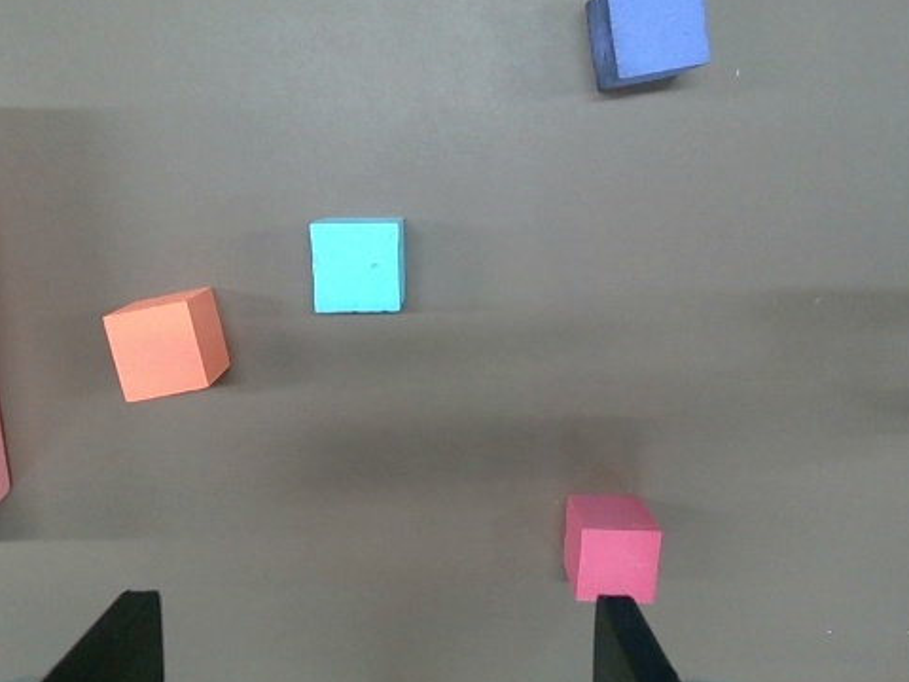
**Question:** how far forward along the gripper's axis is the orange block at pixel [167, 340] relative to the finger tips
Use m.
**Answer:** 0.336 metres

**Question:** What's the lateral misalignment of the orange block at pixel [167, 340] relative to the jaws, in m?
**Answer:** left by 0.167 metres

